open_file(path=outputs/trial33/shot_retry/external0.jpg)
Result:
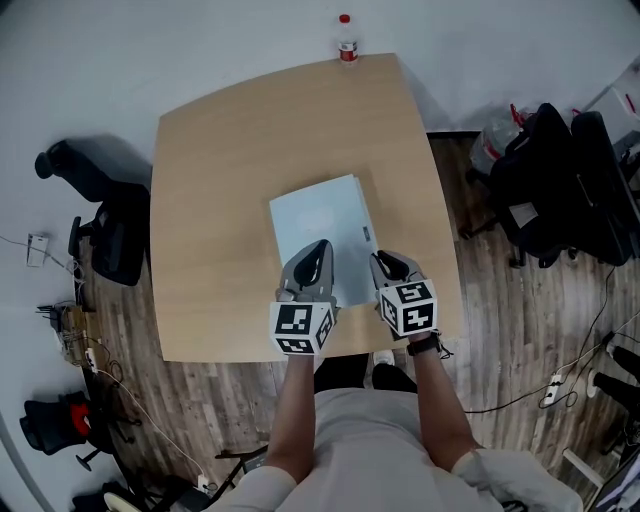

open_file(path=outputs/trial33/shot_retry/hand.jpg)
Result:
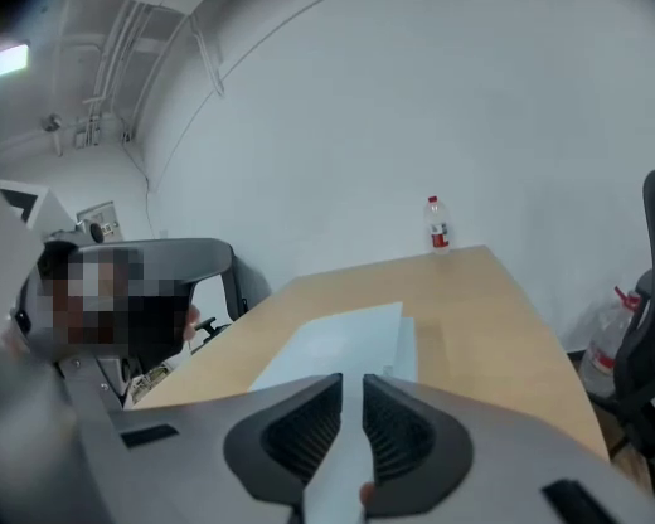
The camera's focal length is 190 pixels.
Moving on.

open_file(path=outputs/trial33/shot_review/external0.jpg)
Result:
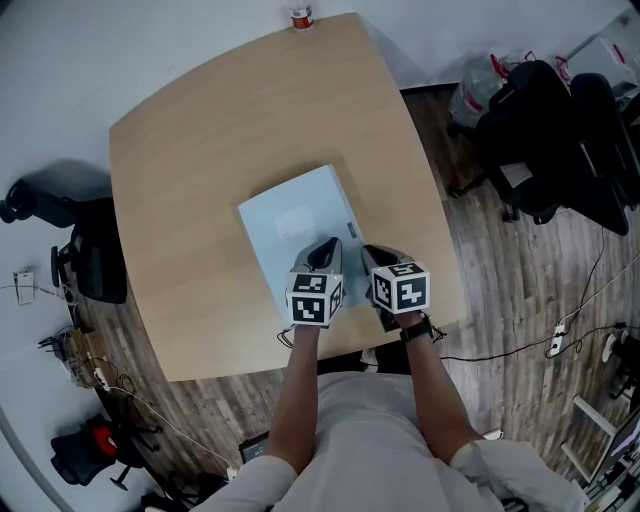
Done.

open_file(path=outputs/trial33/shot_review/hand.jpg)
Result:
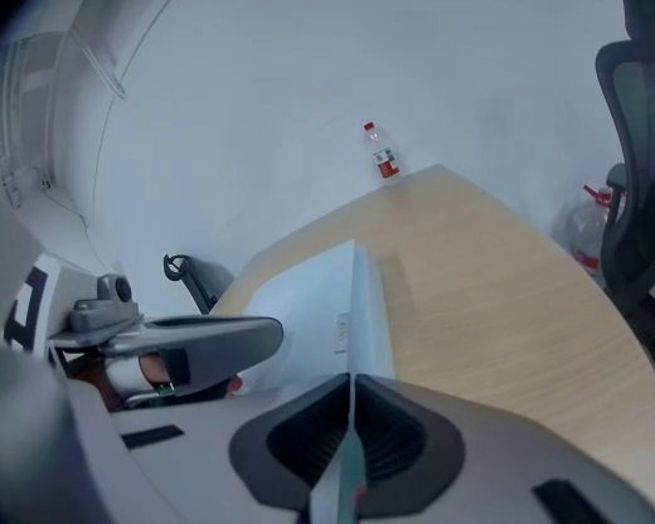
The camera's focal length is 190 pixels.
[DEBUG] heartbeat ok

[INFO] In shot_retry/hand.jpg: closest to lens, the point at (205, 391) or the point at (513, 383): the point at (513, 383)
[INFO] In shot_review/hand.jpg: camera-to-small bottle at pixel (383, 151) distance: 23 inches
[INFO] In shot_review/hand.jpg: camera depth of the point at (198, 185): 33 inches
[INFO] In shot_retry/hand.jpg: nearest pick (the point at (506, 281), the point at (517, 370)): the point at (517, 370)
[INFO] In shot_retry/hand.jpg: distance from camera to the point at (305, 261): 41 inches
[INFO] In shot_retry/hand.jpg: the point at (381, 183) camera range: 29 inches
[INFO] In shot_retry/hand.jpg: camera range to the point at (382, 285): 24 inches
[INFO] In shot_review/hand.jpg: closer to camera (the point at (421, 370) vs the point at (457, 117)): the point at (421, 370)
